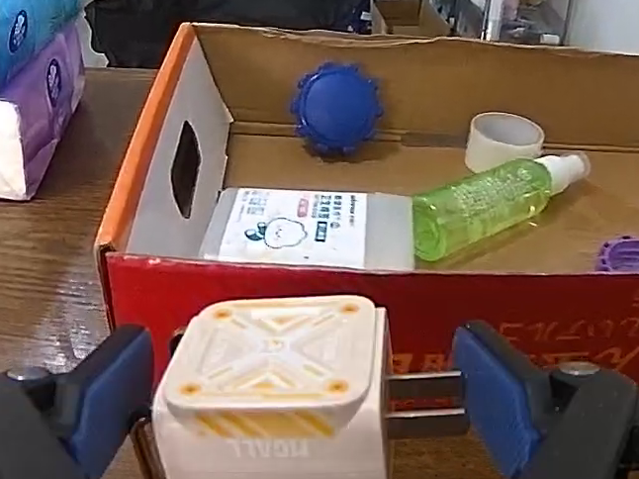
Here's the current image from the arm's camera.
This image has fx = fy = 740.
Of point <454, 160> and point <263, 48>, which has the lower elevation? Point <454, 160>.
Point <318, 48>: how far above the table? ~6 cm.
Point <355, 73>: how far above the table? ~5 cm.
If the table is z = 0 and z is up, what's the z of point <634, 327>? ~5 cm.
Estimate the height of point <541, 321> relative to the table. ~5 cm.
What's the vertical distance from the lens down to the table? ~22 cm.
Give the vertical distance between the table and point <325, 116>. ~3 cm.
